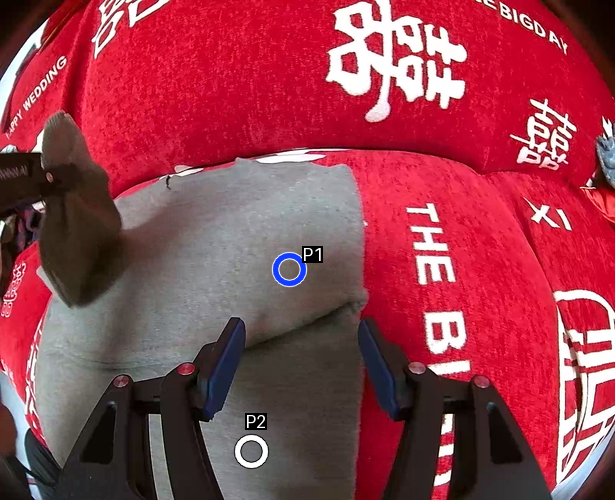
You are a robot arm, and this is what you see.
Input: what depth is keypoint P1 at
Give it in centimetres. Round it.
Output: About 18 centimeters.
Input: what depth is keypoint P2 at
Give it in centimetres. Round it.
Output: About 10 centimeters.
